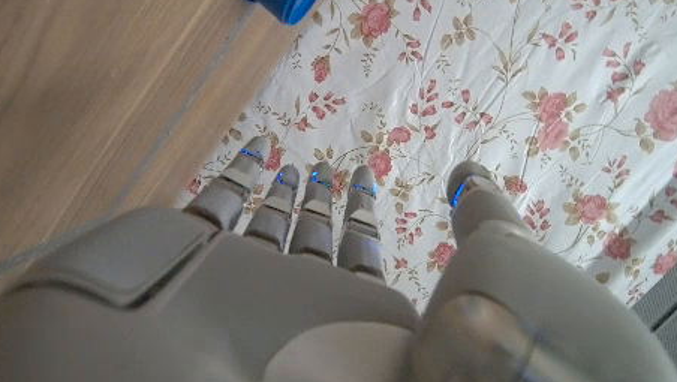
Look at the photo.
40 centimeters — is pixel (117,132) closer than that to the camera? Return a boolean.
True
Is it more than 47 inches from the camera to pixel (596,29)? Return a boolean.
False
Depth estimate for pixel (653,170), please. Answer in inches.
25.2 inches or so.
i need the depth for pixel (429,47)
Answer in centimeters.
Its depth is about 60.0 centimeters.
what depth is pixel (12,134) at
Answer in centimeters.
Maybe 17.5 centimeters.
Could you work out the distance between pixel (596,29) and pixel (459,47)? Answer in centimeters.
24.1 centimeters or so.
